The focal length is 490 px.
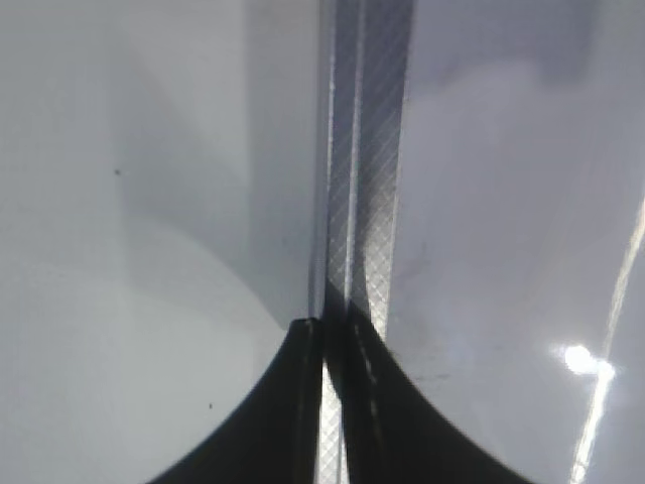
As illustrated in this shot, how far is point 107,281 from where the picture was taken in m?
0.114

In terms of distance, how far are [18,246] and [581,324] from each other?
0.482 feet

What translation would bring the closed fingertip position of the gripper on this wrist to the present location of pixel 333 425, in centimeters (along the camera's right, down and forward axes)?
(0.0, 2.1, 1.1)

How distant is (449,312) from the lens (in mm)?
138

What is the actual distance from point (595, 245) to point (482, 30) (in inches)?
2.62

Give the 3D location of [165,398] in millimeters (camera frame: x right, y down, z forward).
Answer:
(-40, 45, 128)

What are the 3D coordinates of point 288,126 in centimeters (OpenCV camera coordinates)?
(-0.7, -2.2, 10.9)

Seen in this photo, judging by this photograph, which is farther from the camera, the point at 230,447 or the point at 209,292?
the point at 209,292

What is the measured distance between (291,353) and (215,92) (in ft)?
0.180

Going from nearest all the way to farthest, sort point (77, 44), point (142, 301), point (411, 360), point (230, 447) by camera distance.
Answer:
point (230, 447) → point (77, 44) → point (142, 301) → point (411, 360)

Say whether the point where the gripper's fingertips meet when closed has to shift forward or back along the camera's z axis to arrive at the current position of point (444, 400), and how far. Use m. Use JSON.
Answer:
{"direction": "forward", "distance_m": 0.023}

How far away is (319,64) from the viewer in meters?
0.106

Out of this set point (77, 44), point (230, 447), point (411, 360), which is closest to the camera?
point (230, 447)

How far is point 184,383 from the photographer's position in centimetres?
12.7

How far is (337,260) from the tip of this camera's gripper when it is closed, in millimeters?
23

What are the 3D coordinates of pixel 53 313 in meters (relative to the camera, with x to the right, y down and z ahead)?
(-0.062, 0.020, 0.115)

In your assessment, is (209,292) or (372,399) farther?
(209,292)

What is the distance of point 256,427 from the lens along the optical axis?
0.244ft

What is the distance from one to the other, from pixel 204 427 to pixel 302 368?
57mm

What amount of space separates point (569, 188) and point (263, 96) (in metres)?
0.081

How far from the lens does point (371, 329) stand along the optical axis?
11.0cm

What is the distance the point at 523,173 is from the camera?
12.5cm

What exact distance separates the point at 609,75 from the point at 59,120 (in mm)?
121

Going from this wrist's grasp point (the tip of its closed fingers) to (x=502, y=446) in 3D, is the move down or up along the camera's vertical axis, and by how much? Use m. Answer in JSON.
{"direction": "down", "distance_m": 0.035}

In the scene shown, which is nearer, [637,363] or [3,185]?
[3,185]

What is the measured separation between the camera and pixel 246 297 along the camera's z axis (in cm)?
12.0

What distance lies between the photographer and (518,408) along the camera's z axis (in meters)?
0.149
